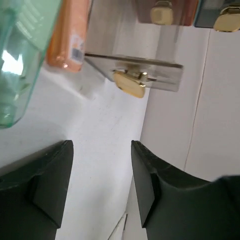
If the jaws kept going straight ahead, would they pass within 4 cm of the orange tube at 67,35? No.
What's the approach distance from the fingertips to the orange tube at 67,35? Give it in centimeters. 2.1
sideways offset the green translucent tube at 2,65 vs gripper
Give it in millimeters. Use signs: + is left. 35
